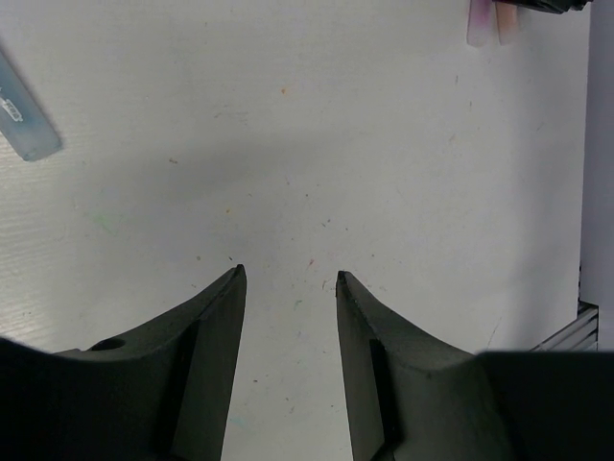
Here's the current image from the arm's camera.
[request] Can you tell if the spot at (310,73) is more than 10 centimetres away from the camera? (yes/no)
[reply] Yes
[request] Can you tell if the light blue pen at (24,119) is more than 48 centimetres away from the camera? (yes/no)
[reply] No
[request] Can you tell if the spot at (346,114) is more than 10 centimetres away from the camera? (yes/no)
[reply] Yes
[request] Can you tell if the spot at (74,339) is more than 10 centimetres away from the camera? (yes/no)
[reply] Yes
